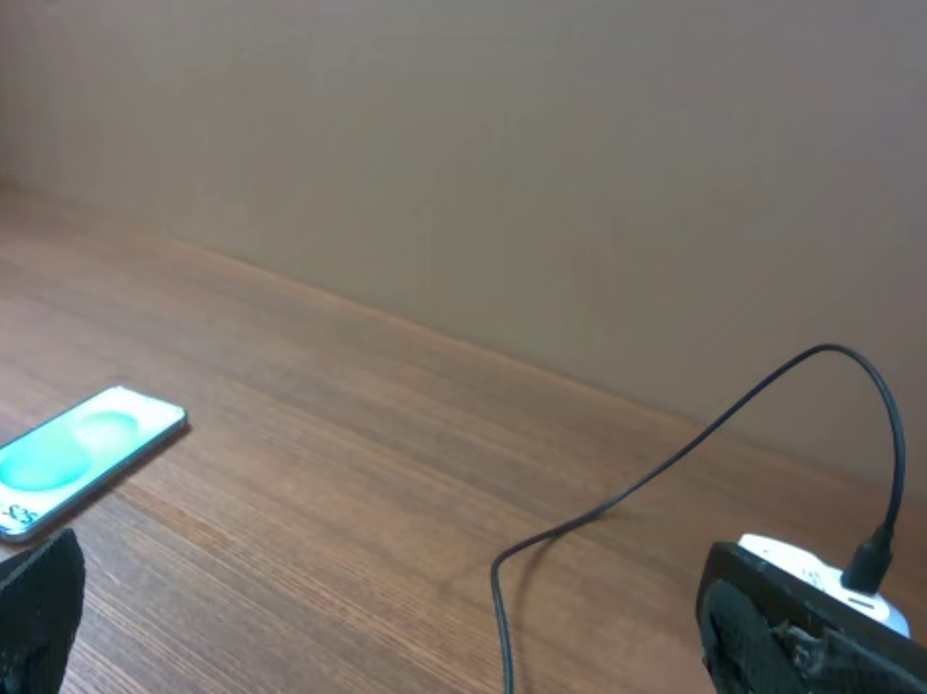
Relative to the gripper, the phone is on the left.
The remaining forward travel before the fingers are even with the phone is 21.2 centimetres.
